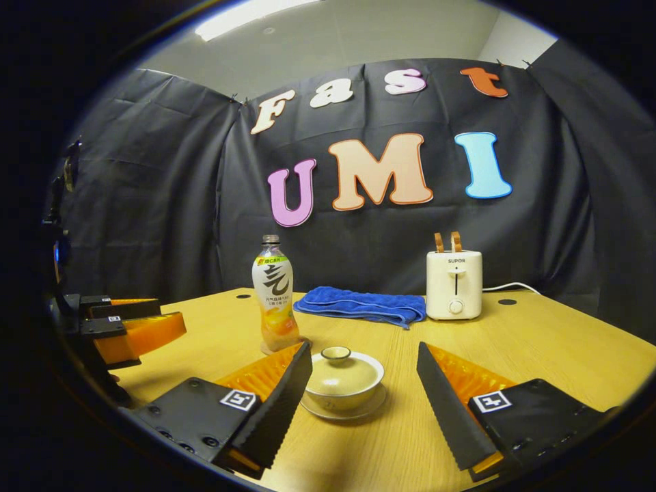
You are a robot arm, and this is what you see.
Which is more close to camera, the toaster near x=454, y=283 or the bottle near x=275, y=301? Answer in a sentence.

Checking the toaster near x=454, y=283 against the bottle near x=275, y=301, the one with less depth is the bottle.

Determine whether the lidded teacup near x=343, y=378 is positioned farther from the camera than the point at x=231, y=281. True or false?

False

Range to the point at x=477, y=392? (Unit: centimeters) Answer in a sentence.

In this image, the depth of the point at x=477, y=392 is roughly 6.1 centimeters.

